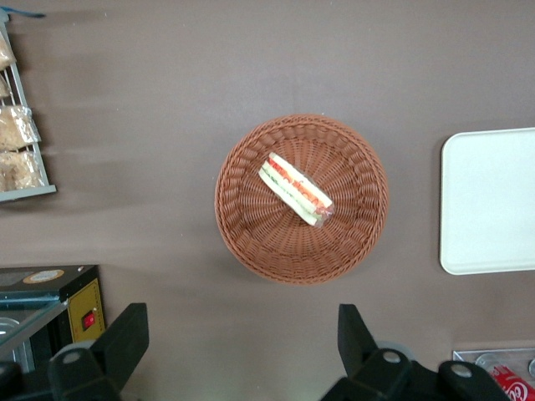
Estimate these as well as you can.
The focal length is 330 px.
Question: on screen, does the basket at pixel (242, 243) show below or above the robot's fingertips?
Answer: above

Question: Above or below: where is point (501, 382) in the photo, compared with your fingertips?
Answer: below

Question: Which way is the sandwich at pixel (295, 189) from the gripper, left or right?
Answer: right

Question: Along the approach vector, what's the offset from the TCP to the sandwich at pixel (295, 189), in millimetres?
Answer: approximately 349mm

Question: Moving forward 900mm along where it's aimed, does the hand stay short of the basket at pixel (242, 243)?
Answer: nope

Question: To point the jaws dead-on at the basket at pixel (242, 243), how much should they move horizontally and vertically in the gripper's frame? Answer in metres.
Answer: left 0.034m; down 0.086m

